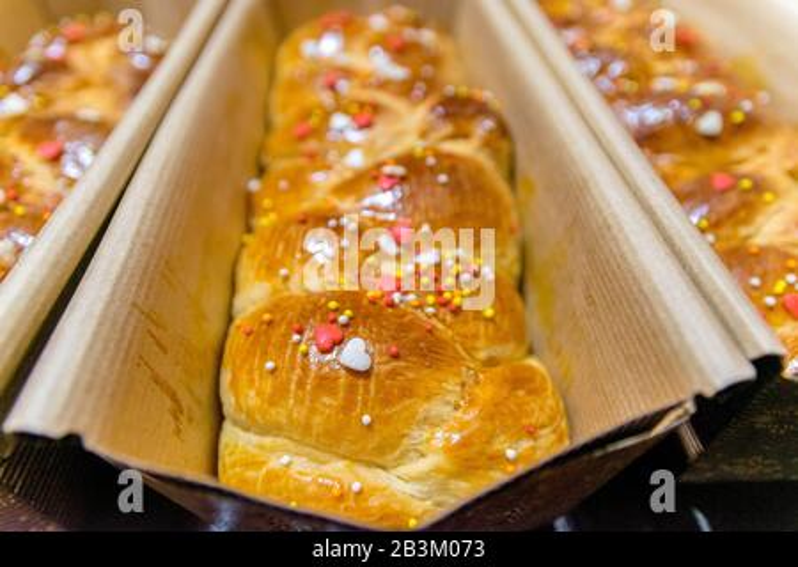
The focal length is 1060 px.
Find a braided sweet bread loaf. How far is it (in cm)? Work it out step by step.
Location: (385, 344)
Endpoints: (375, 15), (385, 525)
Size in pixels = √((385 - 375)² + (525 - 15)²) = 510 px
Physical size ≈ 18.0 cm
Distance = focal length × physical size / size in pixels = 1060 × 18.0 / 510 = 37.4 cm
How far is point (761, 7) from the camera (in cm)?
46.7
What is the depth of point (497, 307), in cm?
38.5
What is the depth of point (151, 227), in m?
0.351
